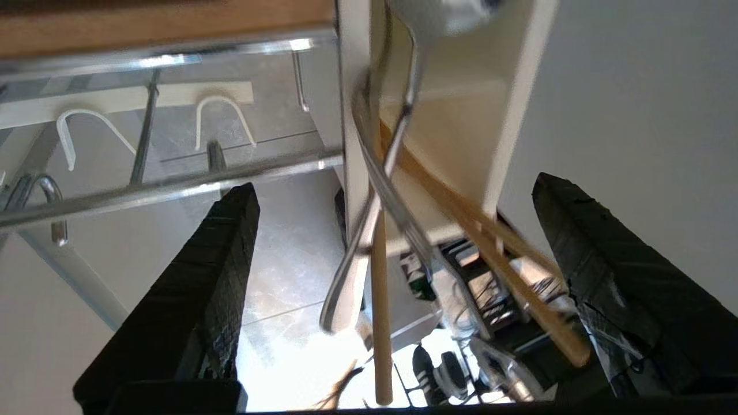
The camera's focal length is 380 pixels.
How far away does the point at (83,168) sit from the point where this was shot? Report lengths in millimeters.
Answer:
446 mm
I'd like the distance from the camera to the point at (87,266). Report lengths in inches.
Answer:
14.7 in
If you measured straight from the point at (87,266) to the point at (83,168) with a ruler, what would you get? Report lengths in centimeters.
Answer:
14.2 cm
